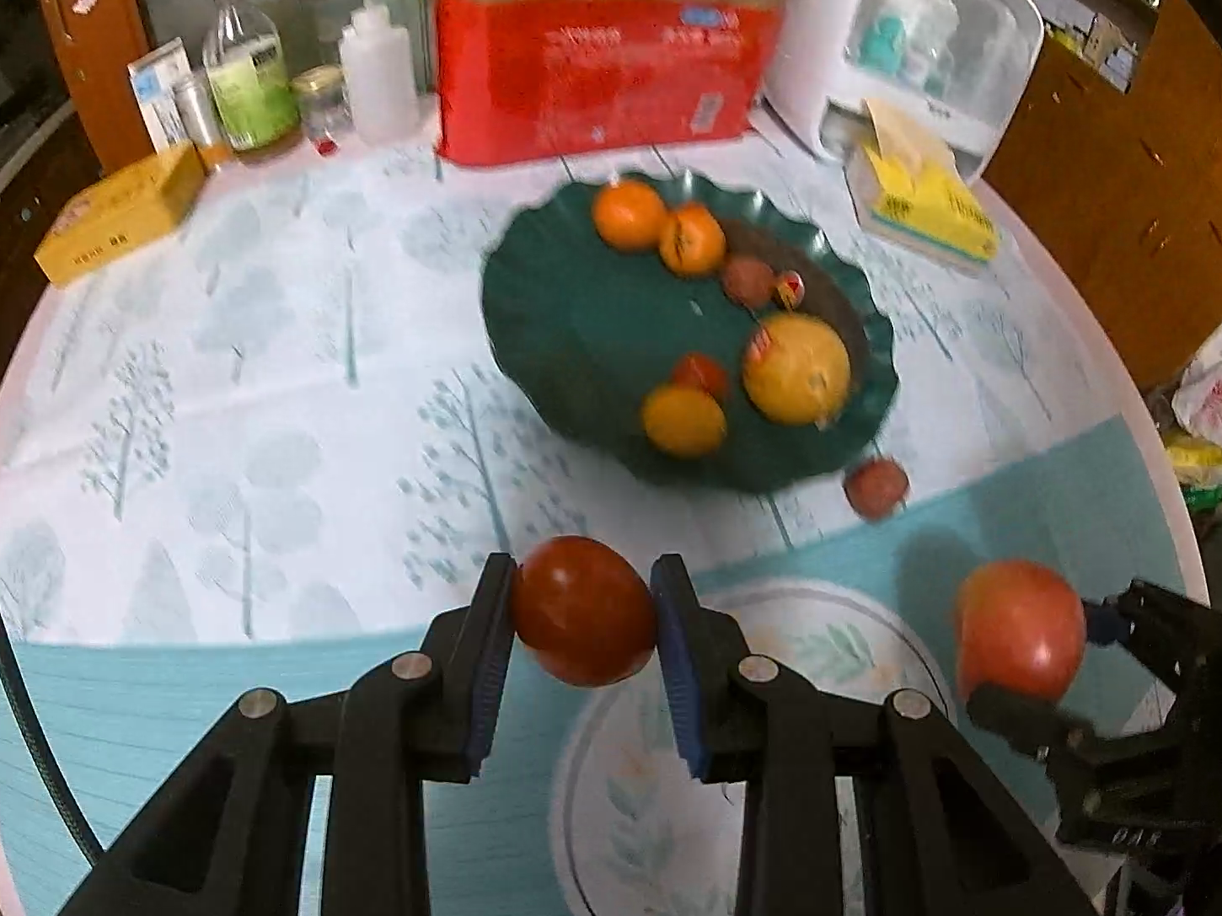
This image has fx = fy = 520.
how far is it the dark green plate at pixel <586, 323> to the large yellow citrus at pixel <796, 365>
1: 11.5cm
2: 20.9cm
1
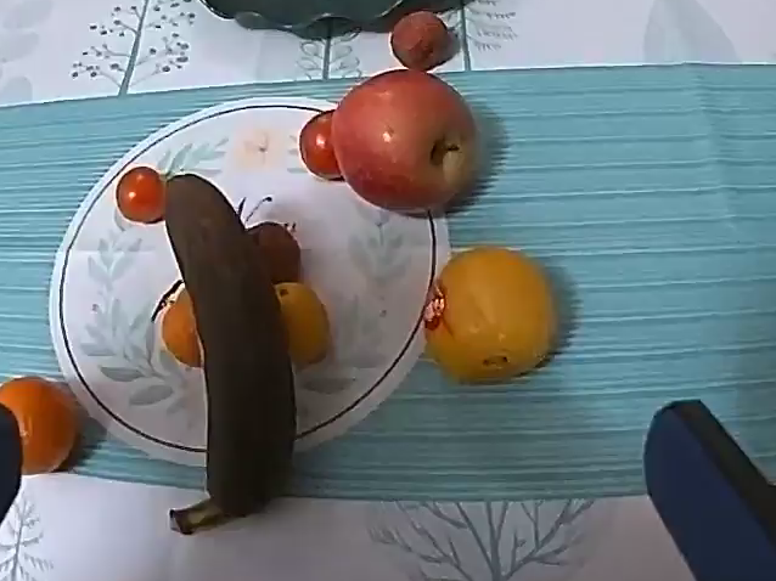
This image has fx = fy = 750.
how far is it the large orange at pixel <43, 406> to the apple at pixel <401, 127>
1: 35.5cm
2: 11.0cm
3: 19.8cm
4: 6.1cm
3
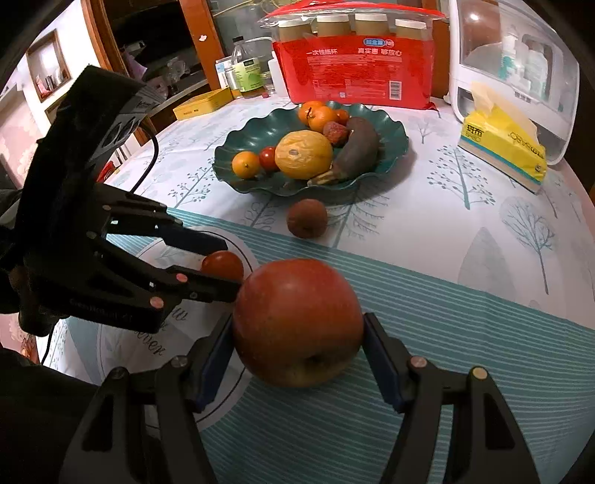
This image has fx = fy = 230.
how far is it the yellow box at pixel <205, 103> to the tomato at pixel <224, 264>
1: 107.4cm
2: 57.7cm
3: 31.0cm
2
